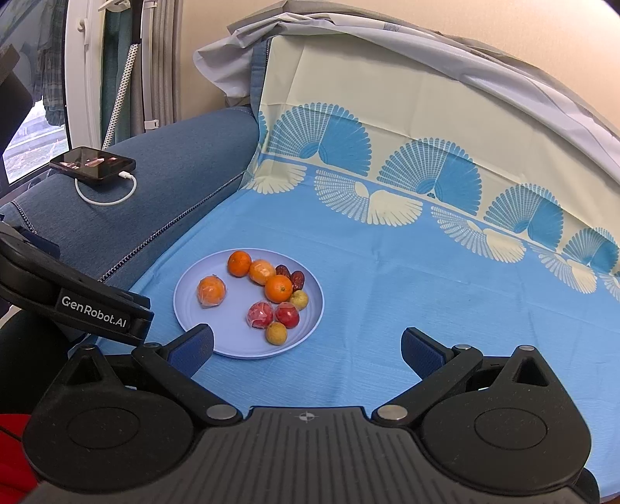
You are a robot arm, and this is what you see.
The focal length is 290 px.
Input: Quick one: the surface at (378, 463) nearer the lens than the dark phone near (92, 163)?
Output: Yep.
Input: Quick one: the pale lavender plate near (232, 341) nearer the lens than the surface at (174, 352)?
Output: Nope.
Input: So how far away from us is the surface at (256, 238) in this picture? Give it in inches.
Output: Approximately 20.5 in.
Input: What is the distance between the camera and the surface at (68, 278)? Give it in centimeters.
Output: Approximately 9.0 cm.
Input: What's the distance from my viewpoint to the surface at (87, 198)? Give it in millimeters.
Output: Approximately 296 mm.
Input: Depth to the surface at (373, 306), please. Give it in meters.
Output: Approximately 0.422 m.
